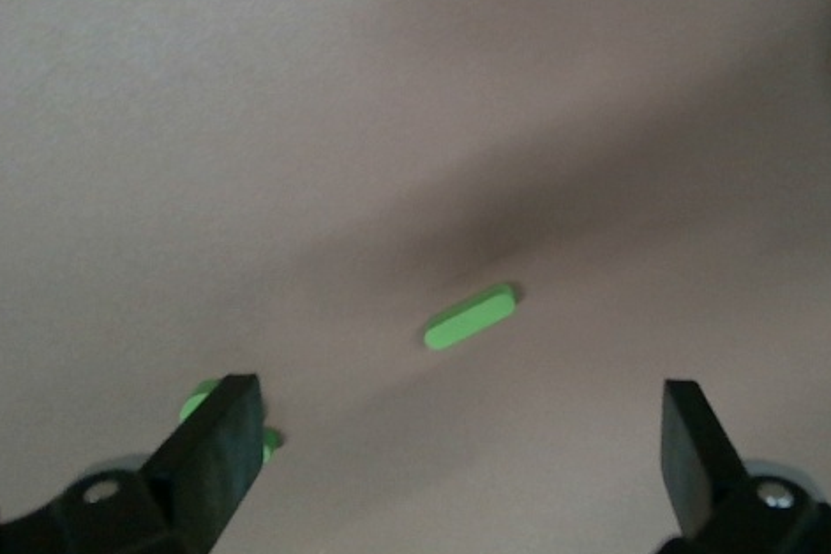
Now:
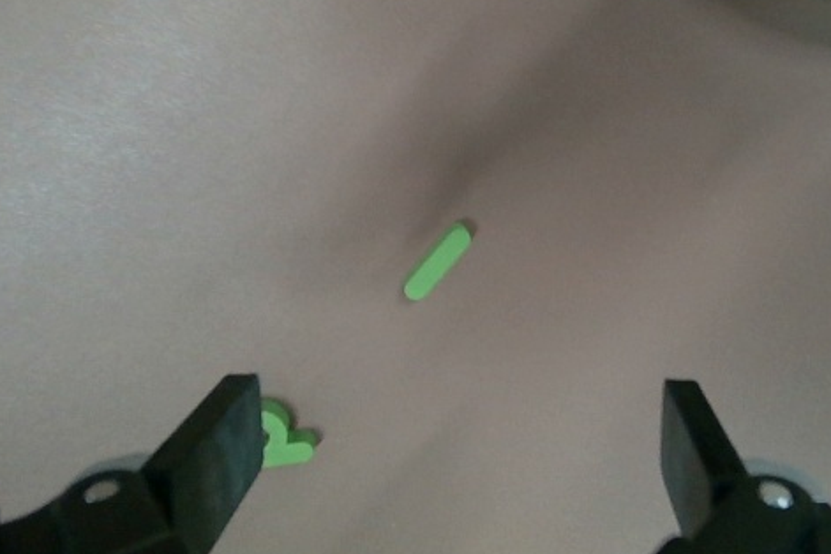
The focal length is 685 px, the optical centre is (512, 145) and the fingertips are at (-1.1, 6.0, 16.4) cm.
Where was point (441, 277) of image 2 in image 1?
[471, 334]
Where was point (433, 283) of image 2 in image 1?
[459, 337]
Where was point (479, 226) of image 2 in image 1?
[527, 295]
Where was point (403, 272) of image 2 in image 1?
[427, 318]
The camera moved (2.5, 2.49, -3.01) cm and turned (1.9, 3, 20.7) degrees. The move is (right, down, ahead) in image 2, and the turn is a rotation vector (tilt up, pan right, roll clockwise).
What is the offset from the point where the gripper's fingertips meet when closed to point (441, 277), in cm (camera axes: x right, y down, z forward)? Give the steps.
Same point in image 1: (471, 334)
Lens distortion: small
Corrected for the turn = (471, 334) rotated by (-1.9, -3, -20.7) degrees = (510, 367)
Disparity in y = 367 - 277 = 90 px
Pixels from centre = 367 - 145 = 222 px
Depth = (focal length * move down - pixels from centre * move ahead) / disparity = (685 * 2.49 - 222 * (-3.01)) / 90 = (1705.65 - (-668.22)) / 90 = 2373.87 / 90 = 26.4 cm
Right of the camera = (x - centre x) * depth / focal length = (441 - 512) * 26.4 / 685 = -2.7 cm
Down from the camera = (y - centre y) * depth / focal length = (277 - 145) * 26.4 / 685 = 5.1 cm
From the fingertips = (right, down, depth) - fingertips = (-2.7, 5.1, 26.4) - (-1.1, 6.0, 16.4) = (-1.6, -0.9, 10.0) cm
Between the fingers? no
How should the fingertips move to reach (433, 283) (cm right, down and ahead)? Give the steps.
Same point in image 1: (459, 337)
Lens distortion: small
Corrected for the turn = (459, 337) rotated by (-1.9, -3, -20.7) degrees = (499, 375)
Disparity in y = 375 - 283 = 92 px
Pixels from centre = 375 - 145 = 230 px
Depth = (focal length * move down - pixels from centre * move ahead) / disparity = (685 * 2.49 - 230 * (-3.01)) / 92 = (1705.65 - (-692.3)) / 92 = 2397.95 / 92 = 26.1 cm
Right of the camera = (x - centre x) * depth / focal length = (433 - 512) * 26.1 / 685 = -3.0 cm
Down from the camera = (y - centre y) * depth / focal length = (283 - 145) * 26.1 / 685 = 5.3 cm
From the fingertips = (right, down, depth) - fingertips = (-3.0, 5.3, 26.1) - (-1.1, 6.0, 16.4) = (-1.9, -0.7, 9.7) cm
Between the fingers? no
